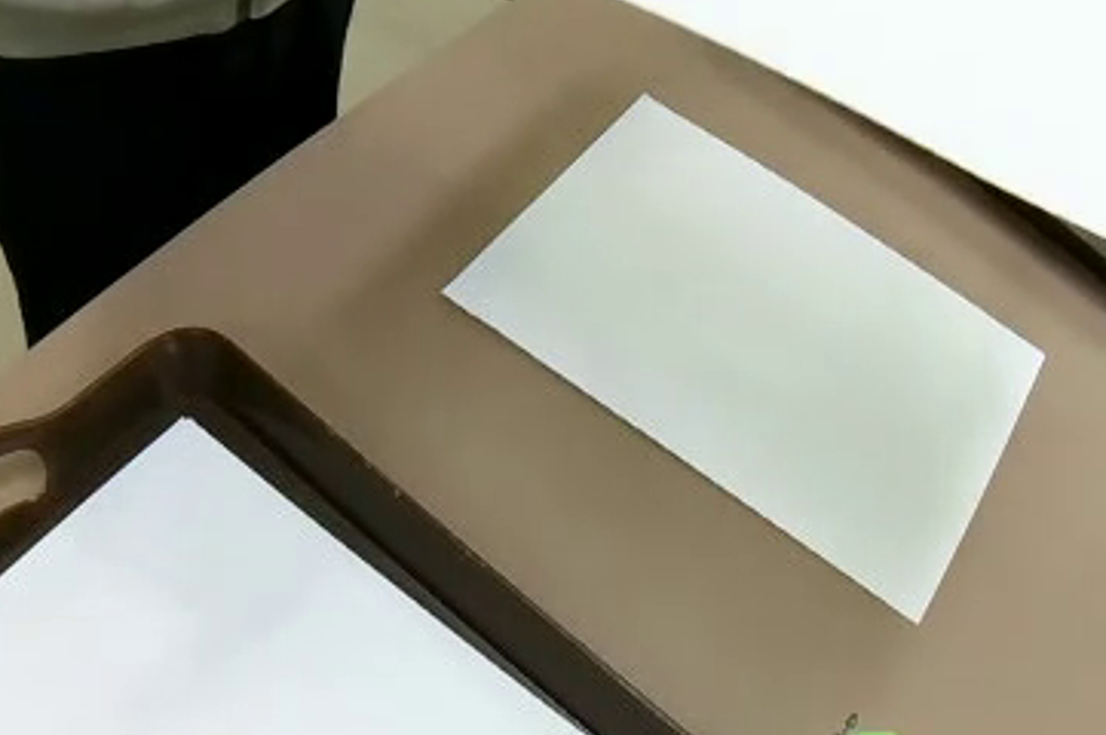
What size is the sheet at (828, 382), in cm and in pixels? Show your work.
True span ≈ 29.4 cm
Opposite edges: (550, 189), (983, 490)
Span in pixels = √((983 - 550)² + (490 - 189)²) = 527 px
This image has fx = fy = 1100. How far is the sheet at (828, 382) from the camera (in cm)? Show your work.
Depth = focal length · true span / span in pixels = 1100 · 29.4 / 527 = 61.4 cm
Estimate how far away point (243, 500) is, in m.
0.495
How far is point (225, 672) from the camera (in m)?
0.454
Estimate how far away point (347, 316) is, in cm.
55.6
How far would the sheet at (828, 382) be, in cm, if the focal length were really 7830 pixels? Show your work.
Depth = focal length · true span / span in pixels = 7830 · 29.4 / 527 = 436.8 cm
